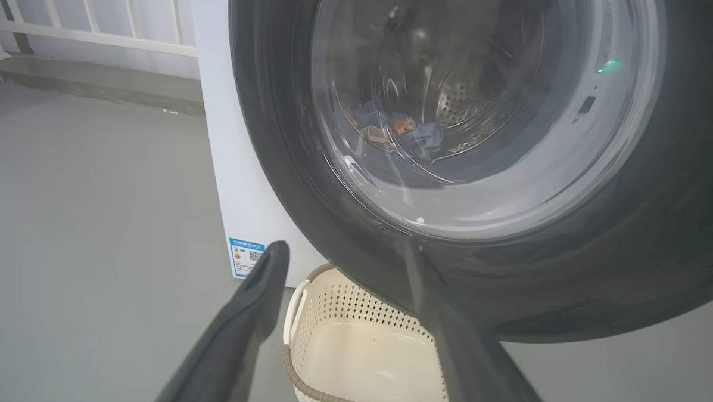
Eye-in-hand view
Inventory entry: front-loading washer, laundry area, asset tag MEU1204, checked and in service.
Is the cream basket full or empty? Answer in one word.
Empty
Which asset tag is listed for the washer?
The washer's asset tag is MEU1204.
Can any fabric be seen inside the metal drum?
Yes, a few pieces.
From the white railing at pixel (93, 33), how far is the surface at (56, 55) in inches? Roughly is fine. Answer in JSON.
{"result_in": 11}
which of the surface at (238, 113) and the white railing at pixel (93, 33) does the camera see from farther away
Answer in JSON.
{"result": "white railing at pixel (93, 33)"}
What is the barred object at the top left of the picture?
A white railing
